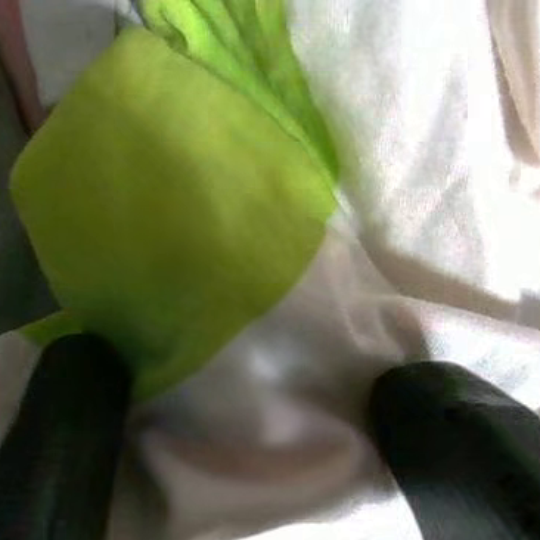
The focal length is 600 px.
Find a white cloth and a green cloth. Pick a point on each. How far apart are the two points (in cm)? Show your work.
White cloth: at (326, 503), depth ~ 9.2 cm
Green cloth: at (164, 207), depth ~ 9.2 cm
Difference in the image plane ~ 5.2 cm
Depth difference = 9.2 - 9.2 = 0.0 cm
Distance = sqrt(difference in the image plane**2 + depth difference**2) = sqrt(5.2**2 + 0.0**2) = 5.2 cm
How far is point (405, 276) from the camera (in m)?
0.103
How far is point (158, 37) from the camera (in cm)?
9.1
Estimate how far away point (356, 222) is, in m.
0.100
